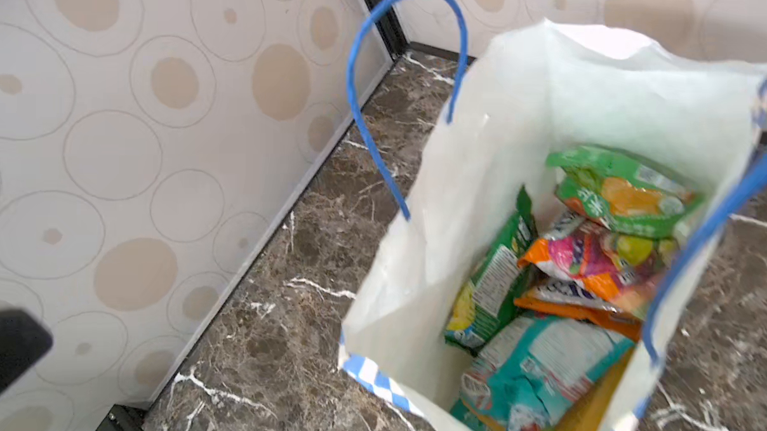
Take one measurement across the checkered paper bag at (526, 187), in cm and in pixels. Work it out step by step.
Physical size ≈ 27.0 cm
Endpoints: (393, 404), (624, 29)
Size in the image = √((624 − 393)² + (404 − 29)²) = 440 px
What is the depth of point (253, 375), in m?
0.591
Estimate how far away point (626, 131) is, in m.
0.372
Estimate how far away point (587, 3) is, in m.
0.535
